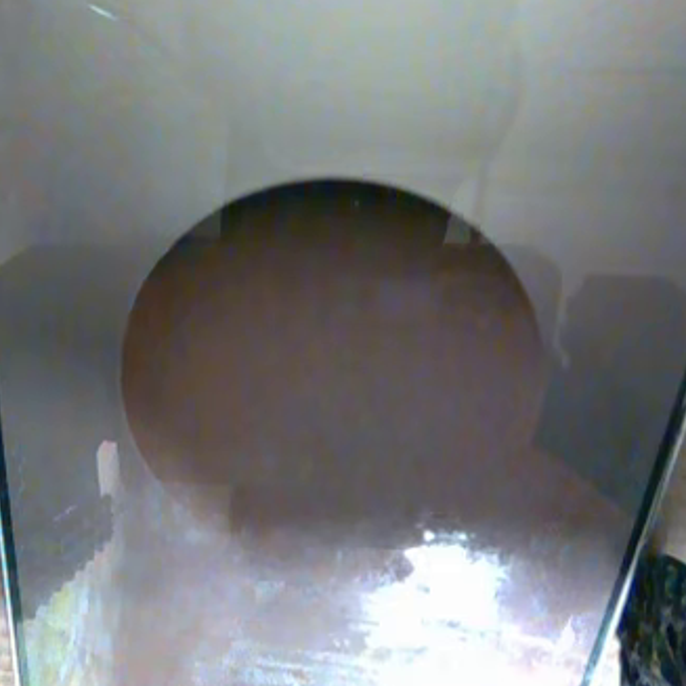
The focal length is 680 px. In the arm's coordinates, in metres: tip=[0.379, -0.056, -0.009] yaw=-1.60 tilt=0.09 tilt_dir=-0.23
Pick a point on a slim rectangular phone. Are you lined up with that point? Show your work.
Slim rectangular phone: pixel (359, 202)
Going straight down, the gripper lands at: (294, 593)
Gap right in the picture ~ 0.006 m
Gap up in the picture ~ 0.055 m
Picture right, in the arm's axes = (cos(yaw), sin(yaw)) = (cos(-1.60), sin(-1.60)) = (-0.029, -1.000)
Picture up, in the arm's axes = (-sin(yaw), cos(yaw)) = (1.000, -0.029)
Move = gap right * picture right + gap up * picture up = 0.006 * (-0.029, -1.000) + 0.055 * (1.000, -0.029) = (0.055, -0.008) m
Goal = tip + move = (0.379, -0.056) + (0.055, -0.008) = (0.434, -0.064) m
Length of the move = sqrt(0.055**2 + (-0.008)**2) = 0.056 m
Lined up (within 0.02 m)? 0.056 >= 0.02, so no
